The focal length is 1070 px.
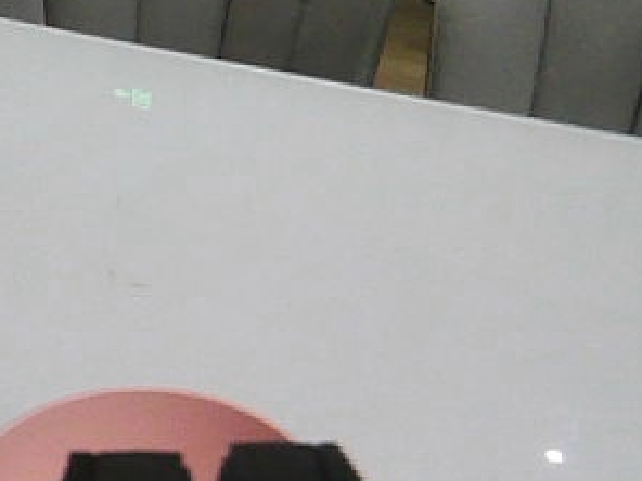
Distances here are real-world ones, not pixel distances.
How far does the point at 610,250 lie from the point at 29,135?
40.9cm

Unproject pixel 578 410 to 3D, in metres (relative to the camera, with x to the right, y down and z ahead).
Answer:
(0.125, 0.084, 0.550)

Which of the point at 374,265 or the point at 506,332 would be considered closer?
the point at 506,332

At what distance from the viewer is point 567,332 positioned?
614 mm

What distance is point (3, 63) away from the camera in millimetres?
893

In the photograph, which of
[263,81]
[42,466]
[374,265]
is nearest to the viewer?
[42,466]

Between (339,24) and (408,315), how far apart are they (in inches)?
30.76

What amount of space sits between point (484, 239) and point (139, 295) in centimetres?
23.6

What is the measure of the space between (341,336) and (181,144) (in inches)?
10.34

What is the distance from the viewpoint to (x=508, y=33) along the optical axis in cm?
127.1

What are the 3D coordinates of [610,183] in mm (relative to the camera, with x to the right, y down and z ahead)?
(205, -41, 803)

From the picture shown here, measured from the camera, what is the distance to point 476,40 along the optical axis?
1254mm

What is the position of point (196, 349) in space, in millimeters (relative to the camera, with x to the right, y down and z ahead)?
(-65, 57, 552)

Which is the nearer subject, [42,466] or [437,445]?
[42,466]

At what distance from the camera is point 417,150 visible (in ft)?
2.696

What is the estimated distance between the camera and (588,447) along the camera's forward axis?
525mm

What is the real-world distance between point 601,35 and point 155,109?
0.663 meters

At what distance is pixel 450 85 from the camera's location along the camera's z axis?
49.89 inches

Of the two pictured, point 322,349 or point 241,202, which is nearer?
point 322,349

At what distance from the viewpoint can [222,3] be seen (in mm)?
1449

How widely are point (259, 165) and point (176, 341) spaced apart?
0.239 meters

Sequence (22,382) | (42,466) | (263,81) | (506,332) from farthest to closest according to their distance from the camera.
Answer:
(263,81) → (506,332) → (22,382) → (42,466)

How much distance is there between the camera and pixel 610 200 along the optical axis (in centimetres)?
77.7
